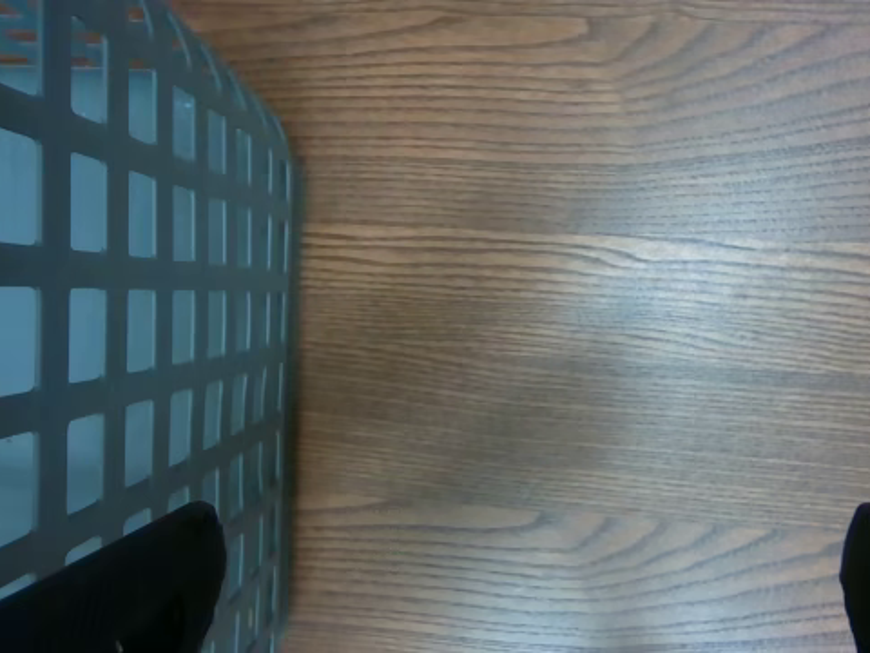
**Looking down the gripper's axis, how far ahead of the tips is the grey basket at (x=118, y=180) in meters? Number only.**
0.121

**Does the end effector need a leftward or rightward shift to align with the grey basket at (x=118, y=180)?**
left

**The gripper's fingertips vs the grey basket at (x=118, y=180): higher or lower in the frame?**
lower

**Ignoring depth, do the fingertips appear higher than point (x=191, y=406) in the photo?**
no

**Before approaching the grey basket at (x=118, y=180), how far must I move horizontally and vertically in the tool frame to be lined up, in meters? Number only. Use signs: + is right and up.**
[-0.131, 0.032]

